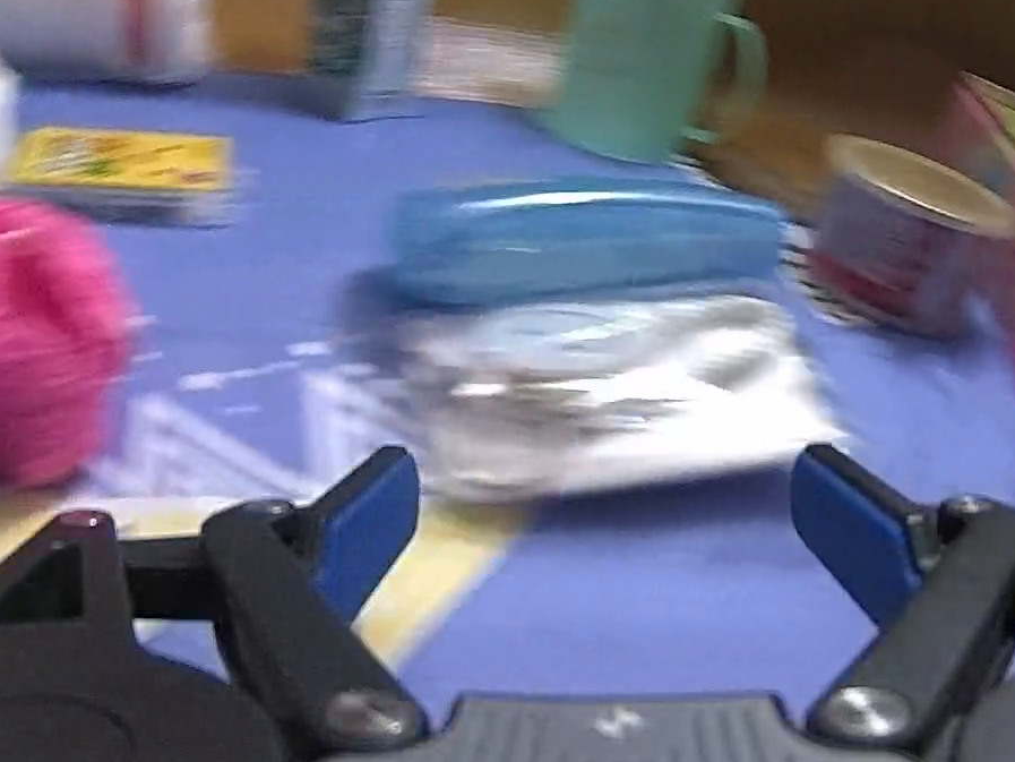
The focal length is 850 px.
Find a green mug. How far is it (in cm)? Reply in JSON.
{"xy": [654, 63], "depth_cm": 42.1}
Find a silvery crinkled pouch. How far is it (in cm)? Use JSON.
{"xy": [608, 382], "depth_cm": 21.7}
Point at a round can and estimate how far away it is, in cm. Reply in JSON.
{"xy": [913, 223], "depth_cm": 31.7}
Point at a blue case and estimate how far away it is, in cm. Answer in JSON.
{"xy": [584, 234], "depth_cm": 25.7}
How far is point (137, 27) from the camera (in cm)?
32.5
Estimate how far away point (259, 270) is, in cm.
25.0
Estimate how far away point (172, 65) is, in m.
0.345
